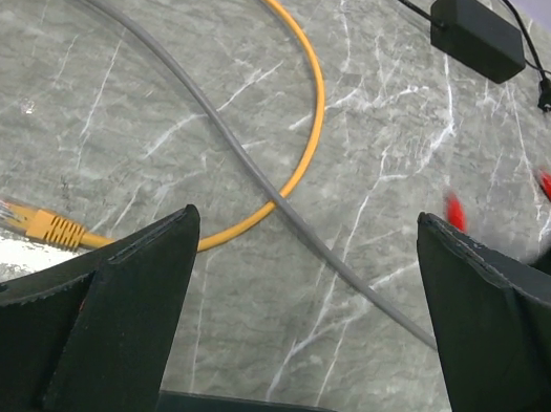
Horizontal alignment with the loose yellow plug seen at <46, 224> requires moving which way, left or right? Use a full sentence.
Horizontally, the loose yellow plug seen at <46, 224> is offset from the gripper to the left.
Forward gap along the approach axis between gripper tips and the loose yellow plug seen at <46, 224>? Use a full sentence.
The remaining forward travel before the fingers are even with the loose yellow plug seen at <46, 224> is 2.2 cm.
